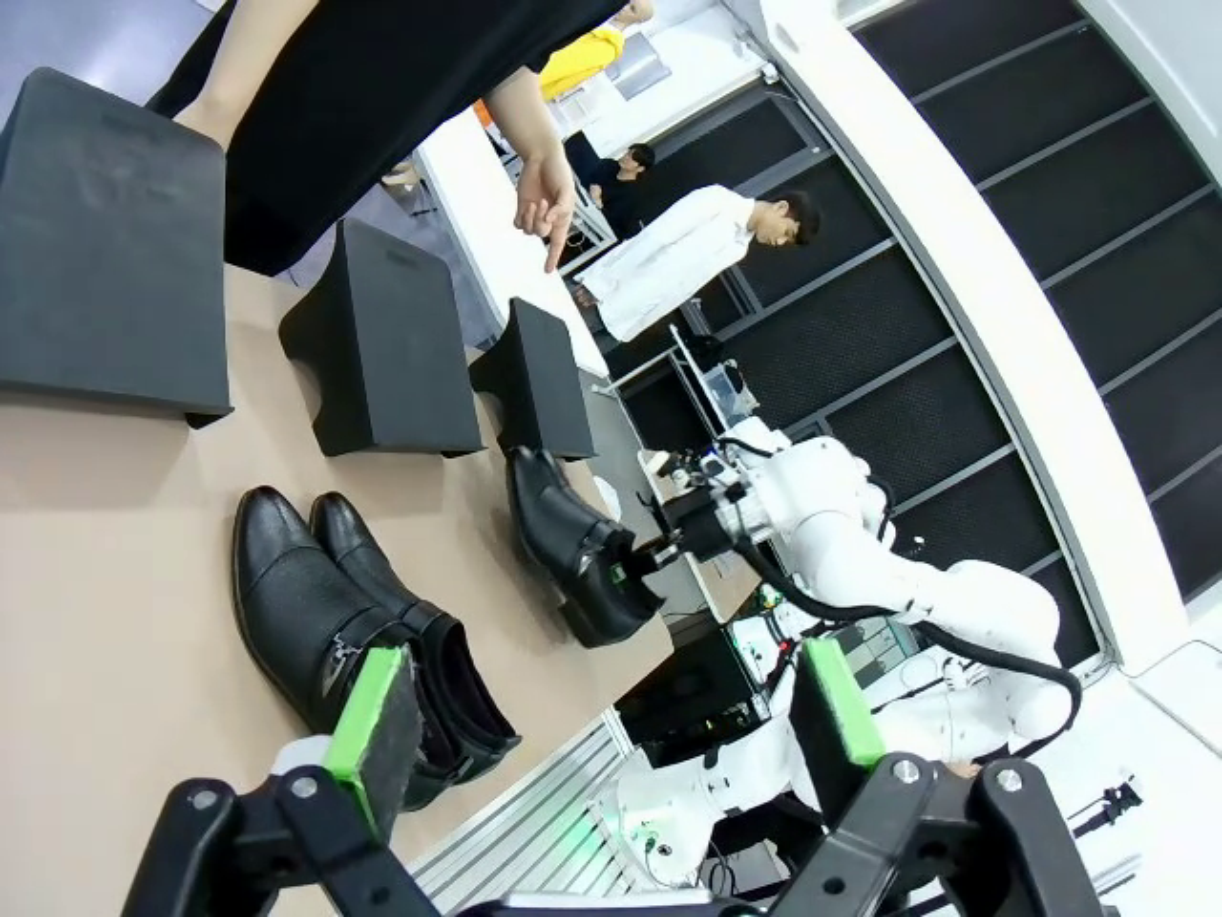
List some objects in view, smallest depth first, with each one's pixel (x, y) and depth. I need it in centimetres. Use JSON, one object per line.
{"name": "black shoe stand", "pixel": [111, 209], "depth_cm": 37.3}
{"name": "black shoe stand", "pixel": [380, 333], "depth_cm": 67.2}
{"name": "black shoe stand", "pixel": [531, 371], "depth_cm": 101.8}

